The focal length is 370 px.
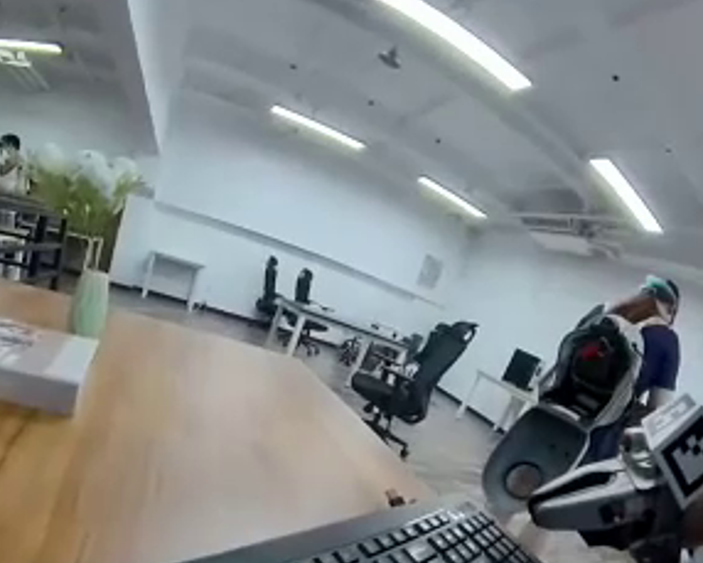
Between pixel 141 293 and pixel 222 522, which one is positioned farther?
pixel 141 293

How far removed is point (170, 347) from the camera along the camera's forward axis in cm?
65.4

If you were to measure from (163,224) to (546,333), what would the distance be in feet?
19.23

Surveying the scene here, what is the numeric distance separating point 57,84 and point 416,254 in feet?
20.55

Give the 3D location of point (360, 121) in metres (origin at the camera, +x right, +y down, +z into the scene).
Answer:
(0.195, -2.253, 5.504)

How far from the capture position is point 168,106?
4.44 meters

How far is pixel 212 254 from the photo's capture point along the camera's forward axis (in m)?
5.50

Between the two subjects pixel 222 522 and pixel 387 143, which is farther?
pixel 387 143

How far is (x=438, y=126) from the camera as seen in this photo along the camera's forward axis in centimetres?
507.4

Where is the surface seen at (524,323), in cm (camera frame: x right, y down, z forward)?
(272.4, 53.9, 600.1)

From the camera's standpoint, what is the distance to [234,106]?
539.2 cm

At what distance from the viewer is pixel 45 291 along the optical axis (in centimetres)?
72.2

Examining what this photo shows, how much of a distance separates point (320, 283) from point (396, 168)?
2245mm

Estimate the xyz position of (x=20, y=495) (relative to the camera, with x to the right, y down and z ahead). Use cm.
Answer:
(-22.0, 13.6, 15.3)

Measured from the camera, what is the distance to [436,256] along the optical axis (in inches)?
281.17

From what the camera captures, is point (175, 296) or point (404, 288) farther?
point (404, 288)

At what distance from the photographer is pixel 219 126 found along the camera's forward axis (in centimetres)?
533.2

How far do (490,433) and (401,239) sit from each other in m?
3.43

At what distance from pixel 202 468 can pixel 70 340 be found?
0.27 meters

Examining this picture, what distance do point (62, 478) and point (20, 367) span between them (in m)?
0.15

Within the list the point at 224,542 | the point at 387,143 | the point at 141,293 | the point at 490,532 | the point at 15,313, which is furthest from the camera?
the point at 387,143

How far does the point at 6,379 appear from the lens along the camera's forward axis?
9.61 inches

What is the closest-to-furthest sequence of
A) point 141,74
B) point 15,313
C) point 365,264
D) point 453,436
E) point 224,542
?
point 224,542, point 15,313, point 141,74, point 453,436, point 365,264
